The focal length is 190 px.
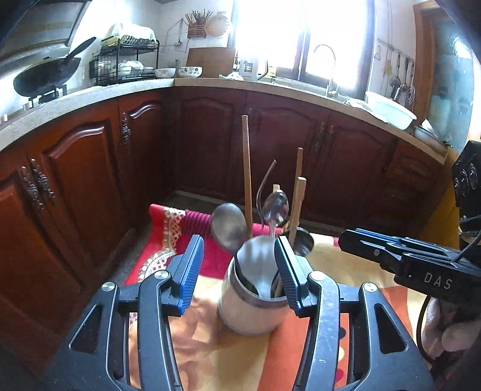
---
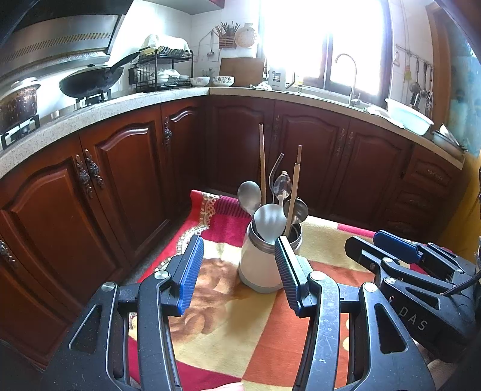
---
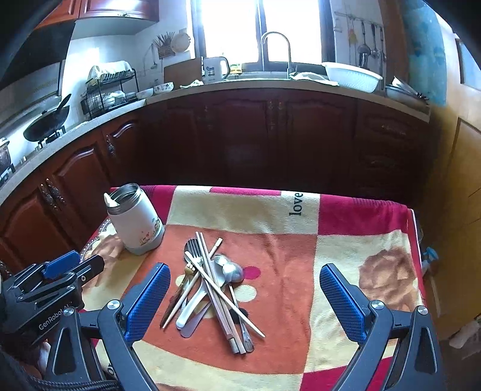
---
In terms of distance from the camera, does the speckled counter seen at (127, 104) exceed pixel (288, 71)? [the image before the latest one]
No.
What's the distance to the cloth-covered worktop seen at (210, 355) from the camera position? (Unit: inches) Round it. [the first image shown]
Roughly 7 inches.
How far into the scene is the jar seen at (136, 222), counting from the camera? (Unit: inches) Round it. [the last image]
About 13 inches.
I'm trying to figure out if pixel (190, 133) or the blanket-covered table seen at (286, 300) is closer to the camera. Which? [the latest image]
I'd say the blanket-covered table seen at (286, 300).
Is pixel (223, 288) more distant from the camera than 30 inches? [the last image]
No.
